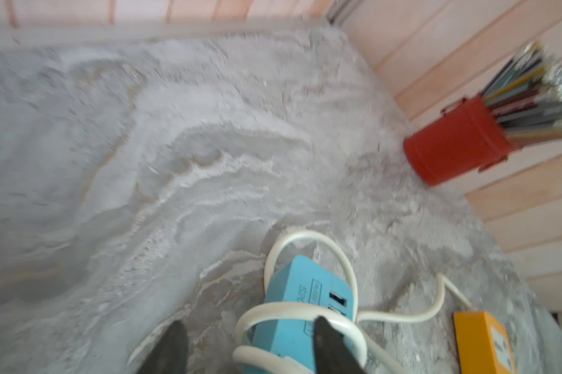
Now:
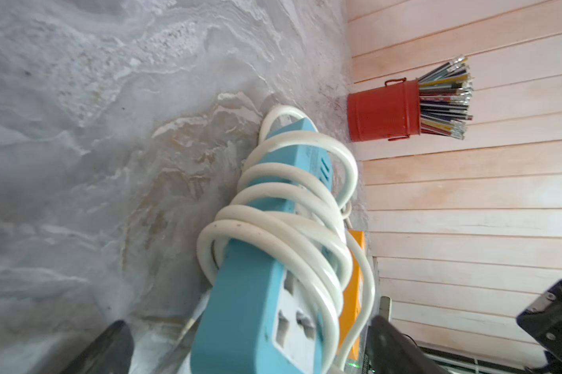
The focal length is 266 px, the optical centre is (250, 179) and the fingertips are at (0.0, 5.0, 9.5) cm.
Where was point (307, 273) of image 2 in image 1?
out of view
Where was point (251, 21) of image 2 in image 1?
[229, 177]
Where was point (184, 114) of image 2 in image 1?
[161, 319]
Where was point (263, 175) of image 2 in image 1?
[241, 363]
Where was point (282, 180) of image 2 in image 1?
[254, 371]
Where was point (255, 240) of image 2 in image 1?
out of view
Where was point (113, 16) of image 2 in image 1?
[80, 283]
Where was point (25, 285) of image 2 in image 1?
out of view
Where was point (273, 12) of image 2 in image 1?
[256, 147]
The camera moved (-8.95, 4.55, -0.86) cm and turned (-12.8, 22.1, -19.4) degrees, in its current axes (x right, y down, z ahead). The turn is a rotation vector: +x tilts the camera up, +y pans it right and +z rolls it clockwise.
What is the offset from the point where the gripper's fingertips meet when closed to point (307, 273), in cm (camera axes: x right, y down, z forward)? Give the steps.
Match in image 1: out of view, so can't triangulate
Estimated depth ≈ 9.5 cm
Right of the camera ≈ 2.1 cm
Down from the camera ≈ 3.2 cm
Offset = (right, down, depth) − fingertips = (2.1, 3.2, 9.5) − (0.0, 5.0, 9.5) = (2.1, -1.8, 0.0) cm
Between the fingers? maybe
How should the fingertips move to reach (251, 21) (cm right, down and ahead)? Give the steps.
Match in image 1: (229, 177)
Lens distortion: small
With the camera's turn undone = (229, 177) rotated by (12.8, -22.1, 19.4) degrees = (129, 86)
Disparity in x = 129 − 251 = -122 px
Pixels from centre = 129 − 250 = -121 px
Depth = (focal length × move right − pixels from centre × move ahead) / disparity = (266 × (-8.95) − (-121) × (-0.86)) / (-122) = (-2380.7 − 104.06) / (-122) = -2484.76 / (-122) = 20.4 cm
Right of the camera ≈ 0.1 cm
Down from the camera ≈ -11.4 cm
Offset = (right, down, depth) − fingertips = (0.1, -11.4, 20.4) − (0.0, 5.0, 9.5) = (0.1, -16.4, 10.9) cm
Between the fingers? no
